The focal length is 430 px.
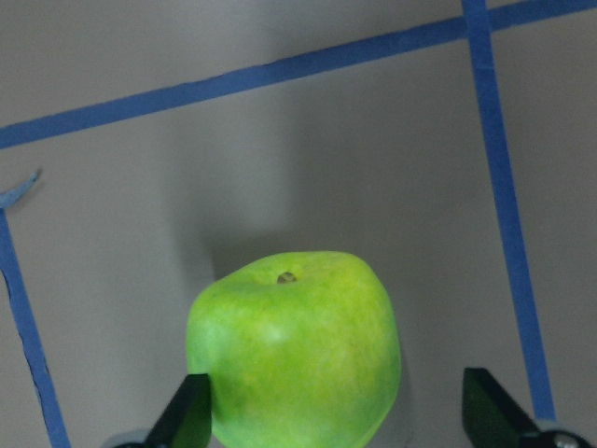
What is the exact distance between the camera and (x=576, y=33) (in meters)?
0.187

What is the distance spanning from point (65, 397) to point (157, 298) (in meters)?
0.069

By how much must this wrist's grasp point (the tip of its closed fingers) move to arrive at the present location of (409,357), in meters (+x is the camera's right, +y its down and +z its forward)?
(0.038, 0.005, 0.043)

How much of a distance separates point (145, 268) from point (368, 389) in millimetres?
116

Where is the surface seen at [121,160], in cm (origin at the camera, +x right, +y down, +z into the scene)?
(-8.3, -2.9, 19.8)

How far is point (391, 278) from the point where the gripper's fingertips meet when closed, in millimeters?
59

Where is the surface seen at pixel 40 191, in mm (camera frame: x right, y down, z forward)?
(-122, -15, 200)

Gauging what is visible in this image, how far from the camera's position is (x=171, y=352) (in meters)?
0.206

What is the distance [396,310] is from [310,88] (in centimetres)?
10.9

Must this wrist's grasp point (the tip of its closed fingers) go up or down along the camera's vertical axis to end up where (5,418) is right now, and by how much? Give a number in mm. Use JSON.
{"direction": "down", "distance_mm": 38}

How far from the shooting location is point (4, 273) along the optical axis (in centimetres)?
20.5

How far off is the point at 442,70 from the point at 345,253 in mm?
91

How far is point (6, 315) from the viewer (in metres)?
0.207

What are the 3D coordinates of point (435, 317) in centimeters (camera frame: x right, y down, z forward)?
(6.2, 4.4, 20.2)

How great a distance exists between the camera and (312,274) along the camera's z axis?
0.533 feet

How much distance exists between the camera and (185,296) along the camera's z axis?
0.667 ft

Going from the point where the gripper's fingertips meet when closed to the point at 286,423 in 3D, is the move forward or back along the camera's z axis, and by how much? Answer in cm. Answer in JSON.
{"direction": "back", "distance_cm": 2.1}

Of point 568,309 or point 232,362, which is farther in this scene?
point 568,309

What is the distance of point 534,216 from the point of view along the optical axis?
0.196m

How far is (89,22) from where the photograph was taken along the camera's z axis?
192 mm

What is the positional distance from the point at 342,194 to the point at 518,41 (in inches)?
3.98

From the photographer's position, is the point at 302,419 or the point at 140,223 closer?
the point at 302,419

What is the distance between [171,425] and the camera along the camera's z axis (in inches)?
4.48

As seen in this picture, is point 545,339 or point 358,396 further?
point 545,339

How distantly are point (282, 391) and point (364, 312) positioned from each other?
0.128 feet
